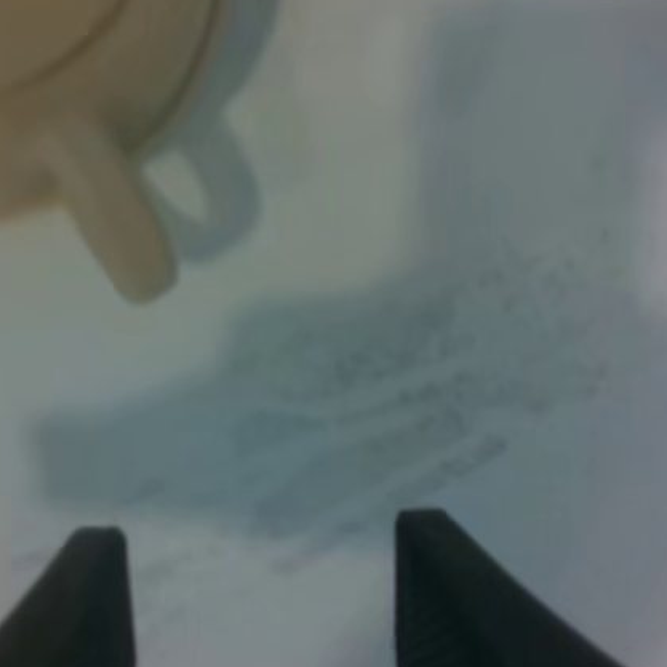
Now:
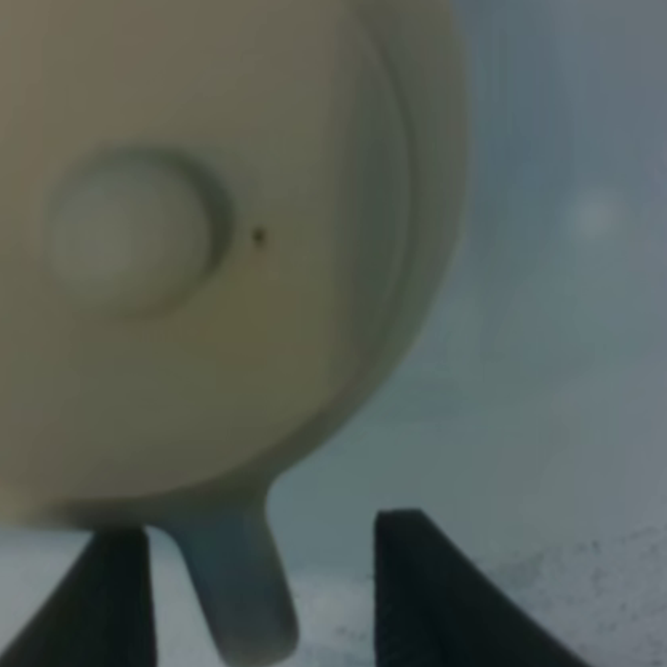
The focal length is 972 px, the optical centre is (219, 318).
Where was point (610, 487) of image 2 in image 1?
[506, 214]
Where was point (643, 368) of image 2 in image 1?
[502, 90]
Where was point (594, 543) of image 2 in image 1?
[507, 273]
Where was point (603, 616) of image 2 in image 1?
[538, 347]
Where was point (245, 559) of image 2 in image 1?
[115, 164]
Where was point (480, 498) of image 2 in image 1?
[392, 244]
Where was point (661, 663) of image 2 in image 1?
[607, 388]
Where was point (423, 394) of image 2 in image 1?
[314, 149]
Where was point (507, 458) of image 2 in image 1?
[405, 200]
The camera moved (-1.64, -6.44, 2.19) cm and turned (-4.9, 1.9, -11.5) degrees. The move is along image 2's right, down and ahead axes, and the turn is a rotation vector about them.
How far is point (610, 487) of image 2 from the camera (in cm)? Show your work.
Same point in image 1: (506, 214)
Lens distortion: small
Corrected for the turn = (506, 214) rotated by (4.9, -1.9, 11.5) degrees = (497, 187)
Shift in y = 187 - 487 = -300 px
Pixels from centre = 187 - 318 = -131 px
Depth = (focal length * move down - pixels from centre * move ahead) / shift = (972 * (-6.44) - (-131) * 2.19) / (-300) = (-6259.68 - (-286.89)) / (-300) = -5972.79 / (-300) = 19.9 cm
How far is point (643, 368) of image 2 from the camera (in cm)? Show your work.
Same point in image 1: (502, 90)
Lens distortion: small
Corrected for the turn = (502, 90) rotated by (4.9, -1.9, 11.5) degrees = (522, 63)
Shift in y = 63 - 368 = -305 px
Pixels from centre = 63 - 318 = -255 px
Depth = (focal length * move down - pixels from centre * move ahead) / shift = (972 * (-6.44) - (-255) * 2.19) / (-305) = (-6259.68 - (-558.45)) / (-305) = -5701.23 / (-305) = 18.7 cm
